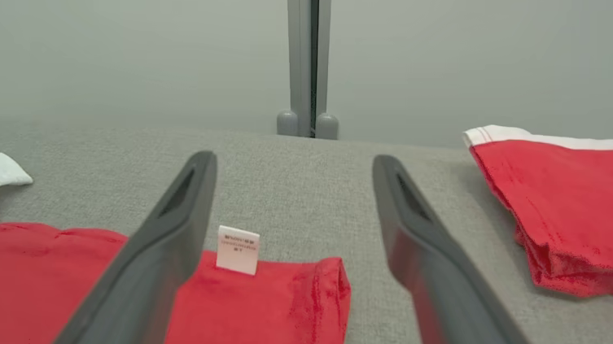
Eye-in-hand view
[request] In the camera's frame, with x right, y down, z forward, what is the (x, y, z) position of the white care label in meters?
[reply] (-0.036, 0.061, 0.238)
